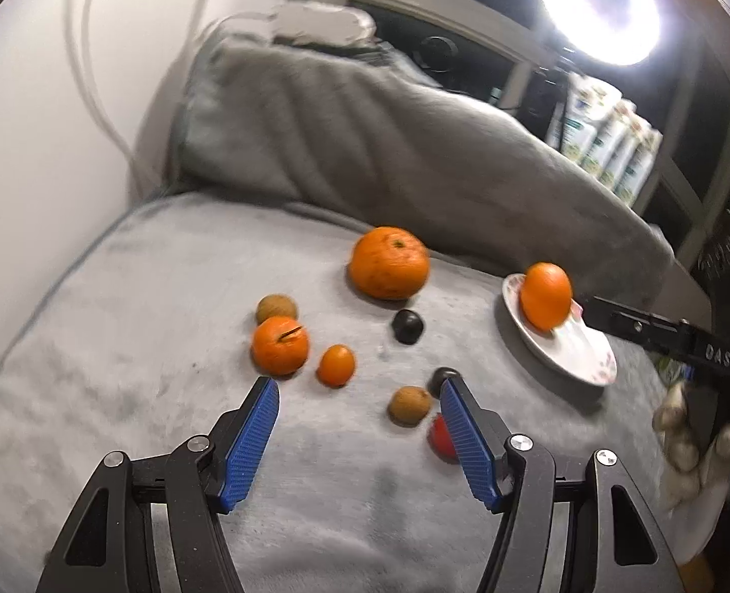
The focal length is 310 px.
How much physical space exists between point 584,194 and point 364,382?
1.236ft

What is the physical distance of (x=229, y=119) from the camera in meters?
0.280

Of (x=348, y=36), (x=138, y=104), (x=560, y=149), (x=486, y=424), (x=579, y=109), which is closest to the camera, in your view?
(x=486, y=424)

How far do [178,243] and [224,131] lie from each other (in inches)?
5.42

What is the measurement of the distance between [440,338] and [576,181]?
0.288 meters

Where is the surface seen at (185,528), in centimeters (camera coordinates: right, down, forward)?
(-3.7, 4.8, 4.3)

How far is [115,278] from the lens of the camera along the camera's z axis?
19.3cm

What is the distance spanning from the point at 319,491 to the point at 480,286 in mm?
302

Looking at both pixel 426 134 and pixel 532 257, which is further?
pixel 532 257

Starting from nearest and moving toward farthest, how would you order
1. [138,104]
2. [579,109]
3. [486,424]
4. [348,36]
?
[486,424] < [138,104] < [348,36] < [579,109]

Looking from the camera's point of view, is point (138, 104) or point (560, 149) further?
point (560, 149)

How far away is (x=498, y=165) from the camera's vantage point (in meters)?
0.309

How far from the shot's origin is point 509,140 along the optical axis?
0.296 metres

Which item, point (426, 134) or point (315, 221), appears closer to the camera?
point (426, 134)

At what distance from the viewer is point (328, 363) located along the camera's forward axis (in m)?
0.191

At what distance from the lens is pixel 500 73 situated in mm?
837

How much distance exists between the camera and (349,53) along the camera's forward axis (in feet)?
0.915

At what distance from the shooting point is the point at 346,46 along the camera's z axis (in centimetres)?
27.3

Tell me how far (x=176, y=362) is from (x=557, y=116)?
56.4 centimetres

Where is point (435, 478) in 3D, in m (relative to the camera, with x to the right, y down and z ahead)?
(0.043, 0.109, 0.161)

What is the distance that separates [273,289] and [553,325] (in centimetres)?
30.0

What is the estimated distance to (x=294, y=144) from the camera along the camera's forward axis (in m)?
0.315

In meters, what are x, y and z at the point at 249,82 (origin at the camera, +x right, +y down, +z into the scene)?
(-0.126, -0.237, 0.267)
